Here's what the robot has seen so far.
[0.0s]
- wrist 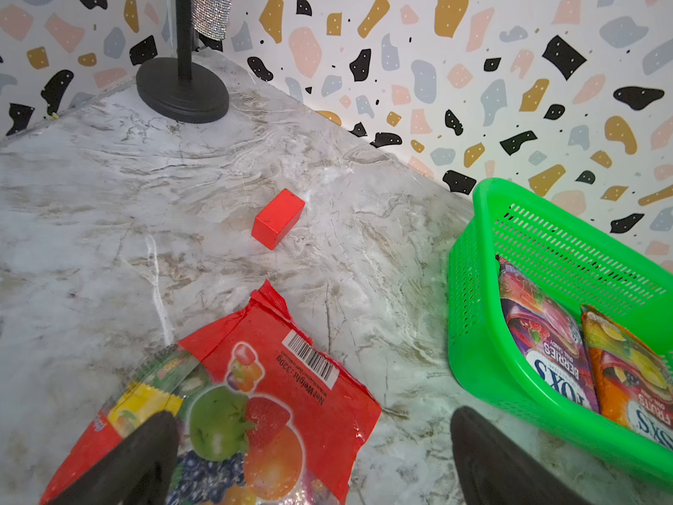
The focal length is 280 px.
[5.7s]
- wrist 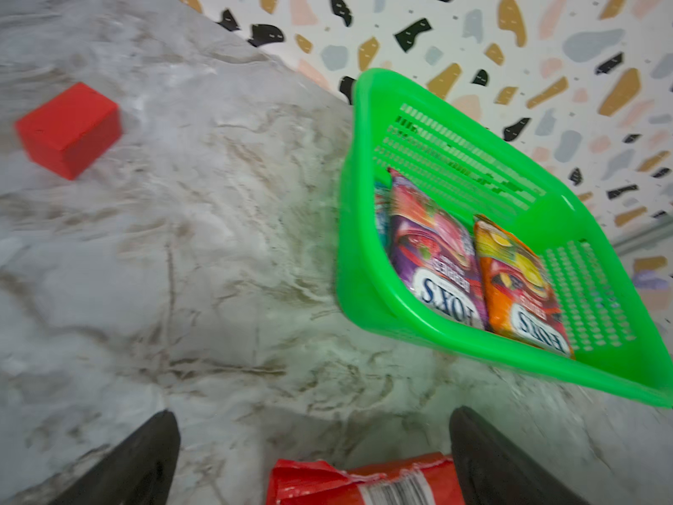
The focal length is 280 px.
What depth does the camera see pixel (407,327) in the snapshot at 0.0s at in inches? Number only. 12.1
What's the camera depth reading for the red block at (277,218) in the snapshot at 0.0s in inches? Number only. 11.0
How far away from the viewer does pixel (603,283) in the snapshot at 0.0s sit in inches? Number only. 16.3
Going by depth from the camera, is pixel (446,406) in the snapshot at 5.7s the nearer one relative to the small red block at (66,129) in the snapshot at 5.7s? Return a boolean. False
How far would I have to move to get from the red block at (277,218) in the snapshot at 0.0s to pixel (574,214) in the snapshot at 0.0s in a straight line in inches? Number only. 20.3
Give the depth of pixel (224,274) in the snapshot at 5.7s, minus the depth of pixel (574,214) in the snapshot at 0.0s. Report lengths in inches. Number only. -12.1
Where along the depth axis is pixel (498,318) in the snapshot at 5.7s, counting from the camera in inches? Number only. 10.8
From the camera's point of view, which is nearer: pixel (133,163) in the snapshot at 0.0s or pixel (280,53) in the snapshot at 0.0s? pixel (133,163) in the snapshot at 0.0s
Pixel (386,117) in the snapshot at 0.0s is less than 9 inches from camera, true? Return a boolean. False
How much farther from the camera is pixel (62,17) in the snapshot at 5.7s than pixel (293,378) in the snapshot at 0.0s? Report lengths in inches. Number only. 2.2
